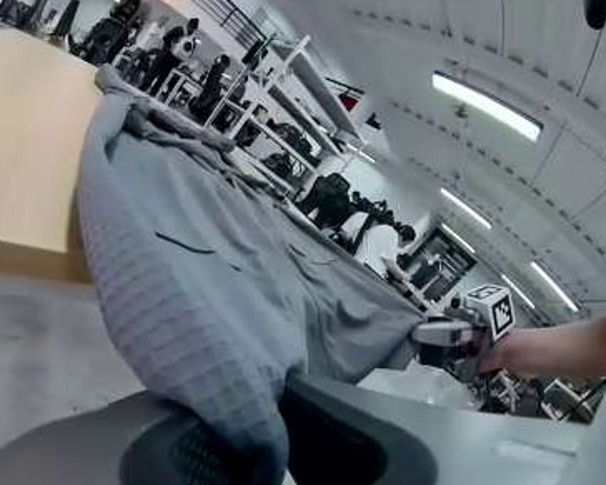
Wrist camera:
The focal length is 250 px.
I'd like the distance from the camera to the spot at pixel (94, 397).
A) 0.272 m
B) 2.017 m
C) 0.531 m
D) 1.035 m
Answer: C
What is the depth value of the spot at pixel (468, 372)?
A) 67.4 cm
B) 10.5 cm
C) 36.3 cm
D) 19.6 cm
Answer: C
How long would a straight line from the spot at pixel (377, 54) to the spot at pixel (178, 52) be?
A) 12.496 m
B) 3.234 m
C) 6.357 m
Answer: B
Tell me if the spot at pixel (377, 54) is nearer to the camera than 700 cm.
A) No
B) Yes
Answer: B
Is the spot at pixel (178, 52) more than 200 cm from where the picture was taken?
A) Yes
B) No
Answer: A
